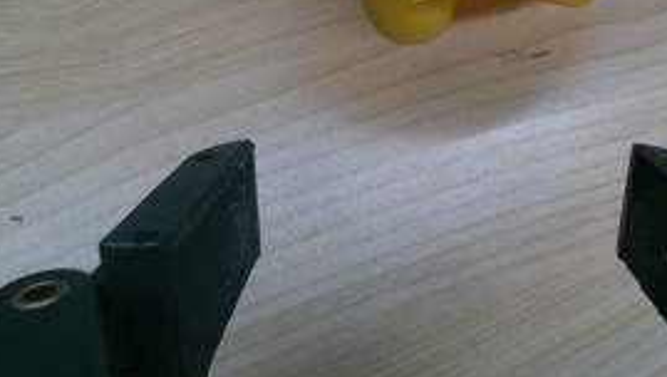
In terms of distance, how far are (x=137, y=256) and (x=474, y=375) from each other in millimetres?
90

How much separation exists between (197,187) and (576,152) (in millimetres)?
117

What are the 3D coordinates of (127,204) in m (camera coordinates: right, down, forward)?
(-0.051, 0.004, 0.142)

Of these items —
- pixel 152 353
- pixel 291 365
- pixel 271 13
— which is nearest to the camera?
pixel 152 353

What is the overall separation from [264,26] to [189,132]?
0.140ft

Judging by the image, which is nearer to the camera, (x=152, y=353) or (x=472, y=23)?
(x=152, y=353)

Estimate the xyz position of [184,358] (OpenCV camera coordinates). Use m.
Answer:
(-0.019, 0.022, 0.074)

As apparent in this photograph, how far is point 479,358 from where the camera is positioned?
0.13 metres

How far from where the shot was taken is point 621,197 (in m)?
0.15

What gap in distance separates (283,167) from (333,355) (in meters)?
0.05

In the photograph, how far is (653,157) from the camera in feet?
0.28

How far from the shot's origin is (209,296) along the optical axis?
0.266 ft

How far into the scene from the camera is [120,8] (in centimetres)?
16.8

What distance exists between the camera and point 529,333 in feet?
0.43

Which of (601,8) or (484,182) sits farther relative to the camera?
(601,8)

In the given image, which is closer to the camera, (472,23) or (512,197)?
(512,197)

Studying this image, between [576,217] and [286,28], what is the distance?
0.339ft

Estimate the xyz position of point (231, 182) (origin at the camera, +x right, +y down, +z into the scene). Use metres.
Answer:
(-0.016, -0.001, 0.089)

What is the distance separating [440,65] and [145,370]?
12.4 cm

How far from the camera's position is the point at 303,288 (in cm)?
13.5

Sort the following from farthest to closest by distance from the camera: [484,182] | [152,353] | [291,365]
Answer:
1. [484,182]
2. [291,365]
3. [152,353]

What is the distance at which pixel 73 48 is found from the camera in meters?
0.16

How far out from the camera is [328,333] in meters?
0.13
